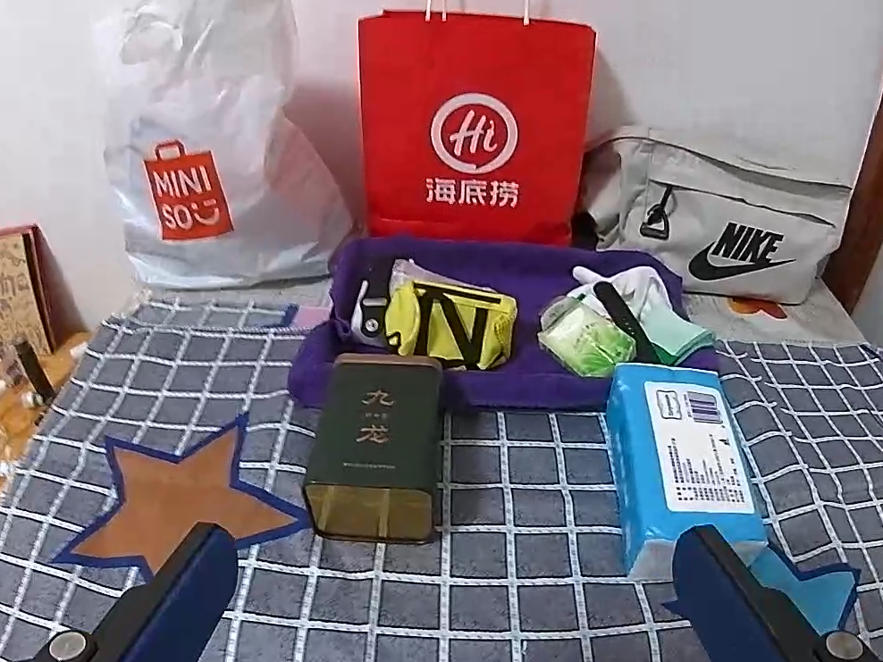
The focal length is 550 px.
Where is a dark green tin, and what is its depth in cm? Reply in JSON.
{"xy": [375, 462], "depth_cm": 32.4}
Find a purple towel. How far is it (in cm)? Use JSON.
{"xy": [518, 386], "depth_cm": 42.7}
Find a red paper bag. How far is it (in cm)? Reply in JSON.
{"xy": [474, 131], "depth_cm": 50.7}
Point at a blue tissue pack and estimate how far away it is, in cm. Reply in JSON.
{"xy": [688, 462], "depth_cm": 33.9}
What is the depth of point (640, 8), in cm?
51.3
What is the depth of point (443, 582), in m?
0.33
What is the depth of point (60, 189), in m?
0.62
